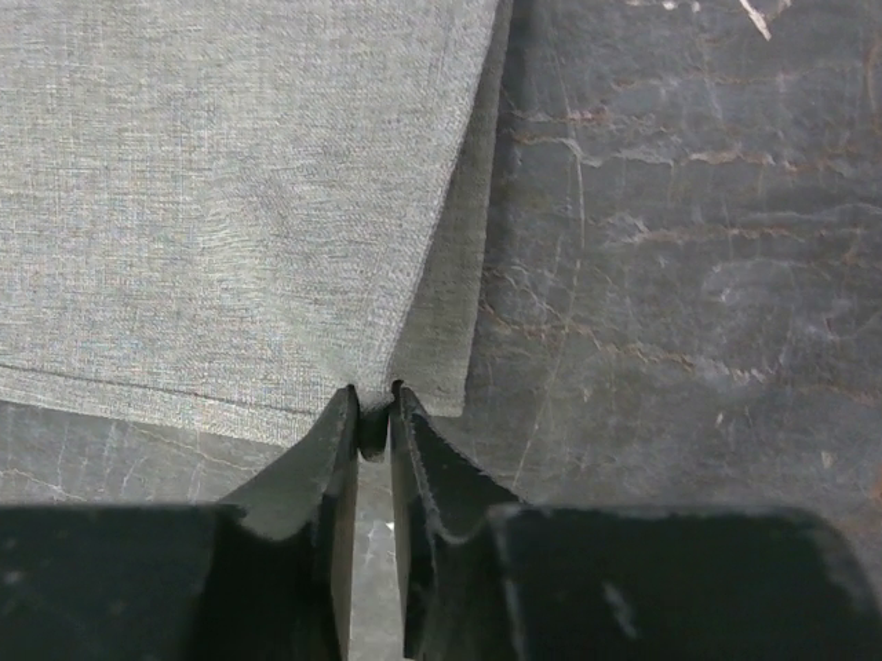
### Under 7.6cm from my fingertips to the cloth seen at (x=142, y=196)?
no

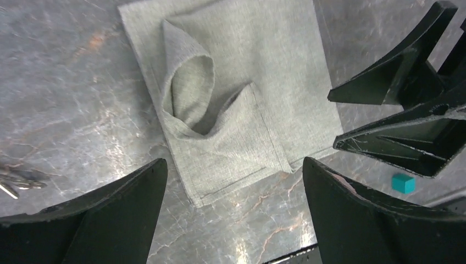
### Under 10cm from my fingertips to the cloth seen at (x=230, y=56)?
no

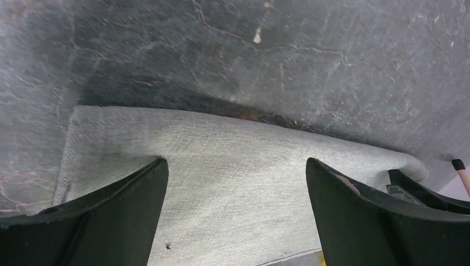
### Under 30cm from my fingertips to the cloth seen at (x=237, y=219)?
yes

